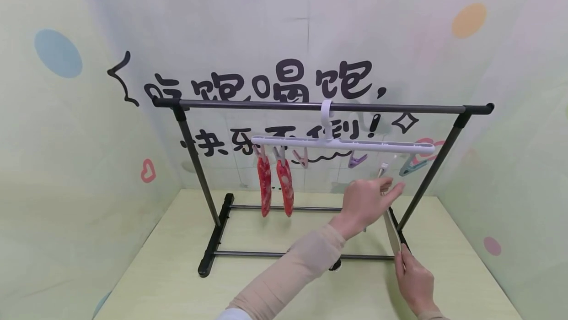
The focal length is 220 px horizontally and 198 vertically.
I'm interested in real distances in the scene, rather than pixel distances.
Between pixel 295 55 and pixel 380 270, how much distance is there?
65.8 centimetres

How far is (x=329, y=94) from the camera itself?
0.568 m

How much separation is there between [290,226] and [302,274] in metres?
0.382

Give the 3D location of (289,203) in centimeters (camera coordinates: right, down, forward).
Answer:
(1.5, 13.1, 60.3)

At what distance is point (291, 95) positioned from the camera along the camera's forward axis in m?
0.583

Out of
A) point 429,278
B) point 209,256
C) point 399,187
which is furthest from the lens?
point 209,256

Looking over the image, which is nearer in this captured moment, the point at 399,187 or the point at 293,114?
the point at 399,187

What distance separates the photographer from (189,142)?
478 millimetres

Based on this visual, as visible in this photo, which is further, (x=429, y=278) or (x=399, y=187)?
(x=429, y=278)

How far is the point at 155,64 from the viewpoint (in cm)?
55.5

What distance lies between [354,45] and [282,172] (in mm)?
372

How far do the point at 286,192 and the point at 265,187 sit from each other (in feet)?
0.208

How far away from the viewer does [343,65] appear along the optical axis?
52.0 centimetres

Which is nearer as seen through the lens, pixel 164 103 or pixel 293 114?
pixel 164 103

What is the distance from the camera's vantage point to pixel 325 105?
15.74 inches

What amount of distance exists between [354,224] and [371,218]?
0.031 meters

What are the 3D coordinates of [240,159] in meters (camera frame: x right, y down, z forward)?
(-0.150, -0.003, 0.755)

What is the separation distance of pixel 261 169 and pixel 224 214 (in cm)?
30.6

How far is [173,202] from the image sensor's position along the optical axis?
823mm

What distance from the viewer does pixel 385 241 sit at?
66.8 centimetres

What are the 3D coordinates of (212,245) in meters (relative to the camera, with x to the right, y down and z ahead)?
(-0.213, 0.280, 0.660)

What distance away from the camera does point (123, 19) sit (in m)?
0.497

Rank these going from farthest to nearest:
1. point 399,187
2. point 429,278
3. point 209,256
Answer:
point 209,256 > point 429,278 > point 399,187
